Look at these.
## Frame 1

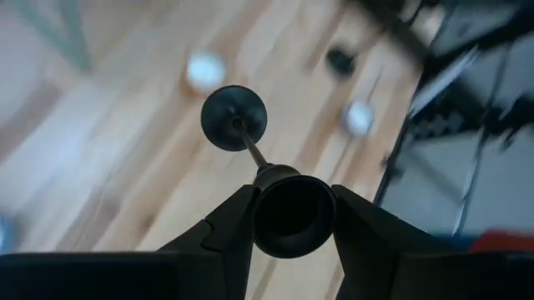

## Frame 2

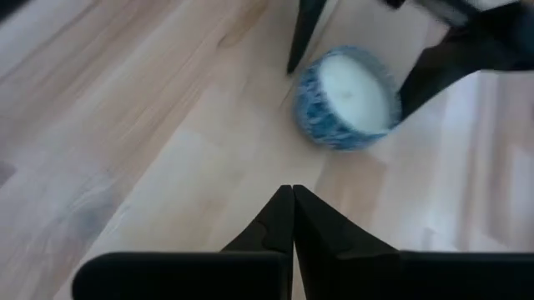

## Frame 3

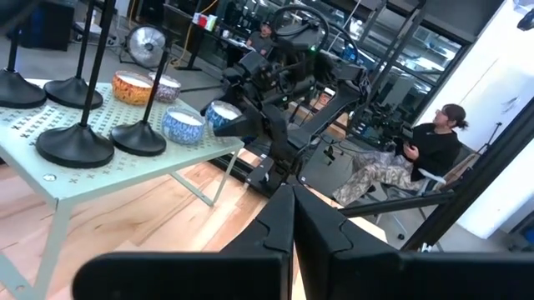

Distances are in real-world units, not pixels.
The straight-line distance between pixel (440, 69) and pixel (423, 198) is three hundred ninety centimetres.
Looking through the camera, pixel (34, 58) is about two hundred sixty-one centimetres away.
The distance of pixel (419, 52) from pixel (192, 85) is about three hundred twenty-seven centimetres.
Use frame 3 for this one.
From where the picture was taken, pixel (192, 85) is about three hundred ninety-four centimetres away.
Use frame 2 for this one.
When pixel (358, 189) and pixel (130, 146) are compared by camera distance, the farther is pixel (358, 189).
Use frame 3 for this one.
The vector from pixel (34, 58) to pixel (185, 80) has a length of one hundred seventy-seven centimetres.
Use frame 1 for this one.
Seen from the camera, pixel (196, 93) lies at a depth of forty-one centimetres.
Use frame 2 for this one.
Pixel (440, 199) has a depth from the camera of twenty-one centimetres.
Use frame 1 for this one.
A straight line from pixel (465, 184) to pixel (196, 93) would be two hundred eleven centimetres long.
